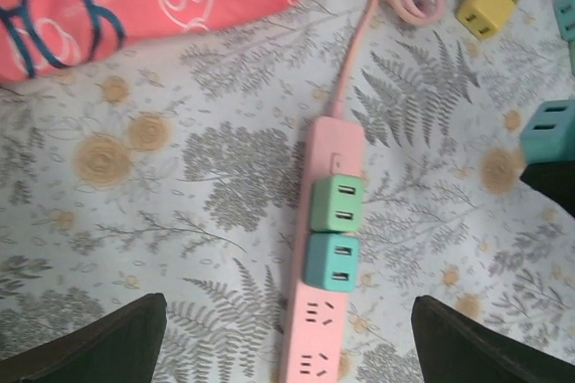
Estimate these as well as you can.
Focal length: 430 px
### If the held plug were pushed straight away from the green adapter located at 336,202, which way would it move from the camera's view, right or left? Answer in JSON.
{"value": "right"}

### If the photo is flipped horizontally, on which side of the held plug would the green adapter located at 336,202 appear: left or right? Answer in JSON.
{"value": "right"}

